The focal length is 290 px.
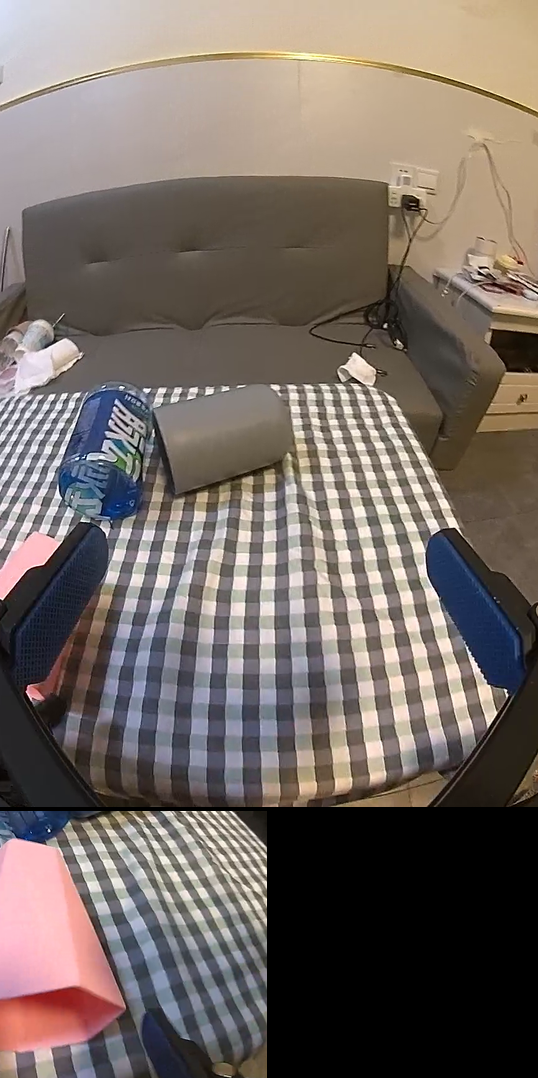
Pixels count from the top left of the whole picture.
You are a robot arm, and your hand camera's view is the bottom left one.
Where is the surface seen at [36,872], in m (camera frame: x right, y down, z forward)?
(-0.044, -0.034, 0.127)

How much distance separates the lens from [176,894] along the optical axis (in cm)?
22.8

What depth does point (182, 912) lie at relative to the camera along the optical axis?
219 mm

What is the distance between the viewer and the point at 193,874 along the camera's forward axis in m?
0.250

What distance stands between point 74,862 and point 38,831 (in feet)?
0.128

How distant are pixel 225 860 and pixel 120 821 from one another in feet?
0.370

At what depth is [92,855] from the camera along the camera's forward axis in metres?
0.224

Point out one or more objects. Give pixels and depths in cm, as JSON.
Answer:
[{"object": "pink faceted cup", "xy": [34, 951], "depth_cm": 10.2}]

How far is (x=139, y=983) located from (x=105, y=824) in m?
0.159

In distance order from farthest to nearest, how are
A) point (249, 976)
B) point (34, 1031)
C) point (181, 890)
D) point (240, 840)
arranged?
point (240, 840), point (181, 890), point (249, 976), point (34, 1031)

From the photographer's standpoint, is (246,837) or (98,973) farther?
(246,837)

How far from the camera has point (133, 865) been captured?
225 mm

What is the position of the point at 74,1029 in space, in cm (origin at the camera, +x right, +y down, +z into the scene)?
(-2.8, 4.2, 13.8)

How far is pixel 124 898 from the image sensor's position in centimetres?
20.9

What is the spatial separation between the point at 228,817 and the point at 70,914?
313 millimetres

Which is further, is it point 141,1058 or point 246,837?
point 246,837

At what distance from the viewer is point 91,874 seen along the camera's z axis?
0.213 m

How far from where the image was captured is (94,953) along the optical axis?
123mm
